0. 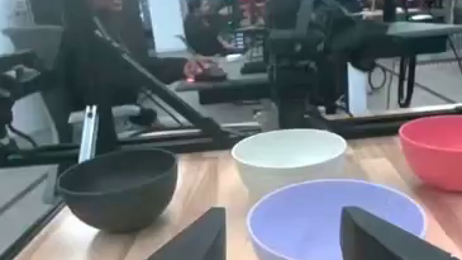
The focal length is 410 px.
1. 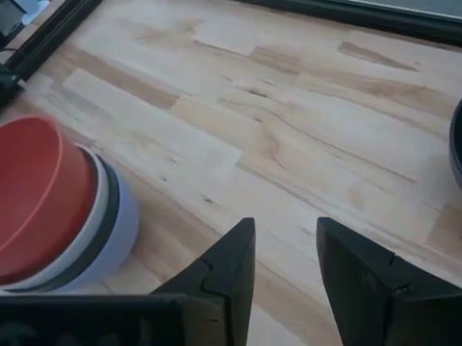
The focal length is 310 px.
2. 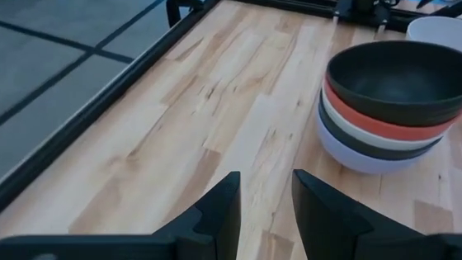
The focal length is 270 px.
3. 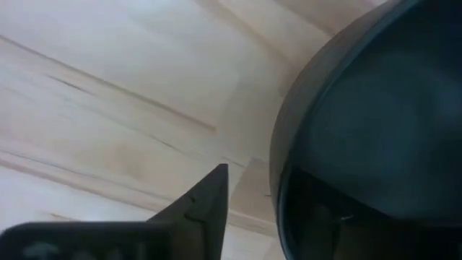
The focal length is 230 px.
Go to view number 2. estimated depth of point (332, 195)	79 millimetres
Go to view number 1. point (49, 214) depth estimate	258 millimetres
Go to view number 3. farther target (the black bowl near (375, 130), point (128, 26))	the black bowl near (375, 130)
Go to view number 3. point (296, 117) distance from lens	80 millimetres
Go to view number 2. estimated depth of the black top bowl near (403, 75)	331 millimetres
